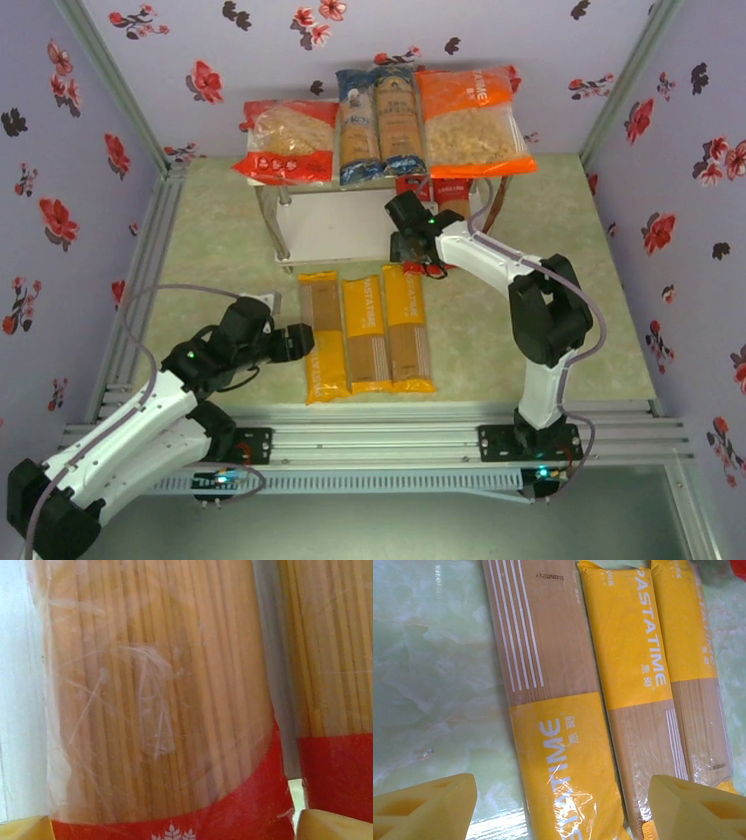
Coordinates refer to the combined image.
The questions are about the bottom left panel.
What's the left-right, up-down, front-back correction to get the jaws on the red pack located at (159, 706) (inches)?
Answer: left by 0.2 inches, then up by 1.7 inches, then forward by 0.0 inches
